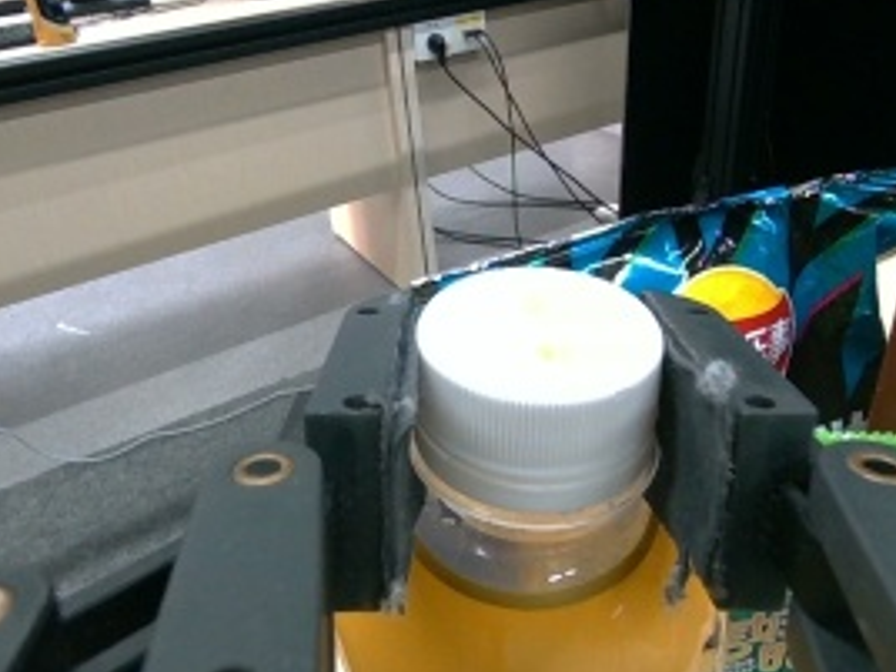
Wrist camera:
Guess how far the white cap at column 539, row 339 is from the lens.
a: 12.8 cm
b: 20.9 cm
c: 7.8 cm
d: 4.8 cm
c: 7.8 cm
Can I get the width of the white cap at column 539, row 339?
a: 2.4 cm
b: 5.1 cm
a: 2.4 cm
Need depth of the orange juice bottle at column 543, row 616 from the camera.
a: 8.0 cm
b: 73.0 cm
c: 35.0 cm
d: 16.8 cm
a: 8.0 cm
